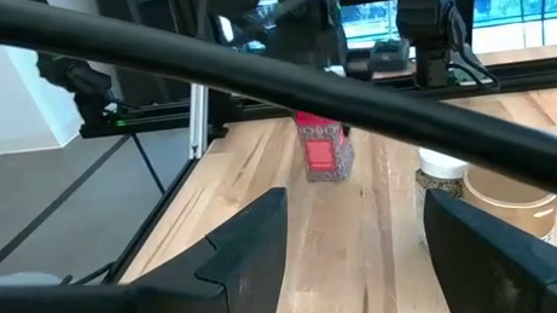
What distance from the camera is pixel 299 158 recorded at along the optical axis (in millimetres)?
536

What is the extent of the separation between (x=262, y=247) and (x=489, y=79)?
58.9 centimetres

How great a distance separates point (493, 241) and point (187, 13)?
0.606m

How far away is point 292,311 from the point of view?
0.332 m

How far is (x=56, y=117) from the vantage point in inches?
112.79

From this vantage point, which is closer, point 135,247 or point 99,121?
point 135,247

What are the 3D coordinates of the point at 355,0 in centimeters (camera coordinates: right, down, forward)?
(19.0, -38.2, 92.7)

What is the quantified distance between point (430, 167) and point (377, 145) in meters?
0.237

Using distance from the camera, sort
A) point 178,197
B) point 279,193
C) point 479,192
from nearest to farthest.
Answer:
point 279,193
point 479,192
point 178,197

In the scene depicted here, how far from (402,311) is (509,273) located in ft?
0.886

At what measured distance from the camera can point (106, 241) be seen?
497 millimetres

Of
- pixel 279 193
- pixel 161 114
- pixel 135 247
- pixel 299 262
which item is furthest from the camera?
pixel 161 114

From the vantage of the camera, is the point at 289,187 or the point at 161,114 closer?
the point at 289,187

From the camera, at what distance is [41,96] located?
275.4 centimetres

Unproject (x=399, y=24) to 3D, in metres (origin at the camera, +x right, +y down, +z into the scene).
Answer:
(0.175, -0.191, 0.543)

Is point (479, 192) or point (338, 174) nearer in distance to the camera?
point (479, 192)

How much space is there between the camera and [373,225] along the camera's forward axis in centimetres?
39.4

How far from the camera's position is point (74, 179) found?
2390mm

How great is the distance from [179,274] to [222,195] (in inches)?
17.52

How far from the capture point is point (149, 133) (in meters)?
0.755

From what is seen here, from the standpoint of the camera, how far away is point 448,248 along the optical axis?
86mm

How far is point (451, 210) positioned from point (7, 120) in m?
3.303

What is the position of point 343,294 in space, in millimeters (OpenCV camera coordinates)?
(56, 117, 333)
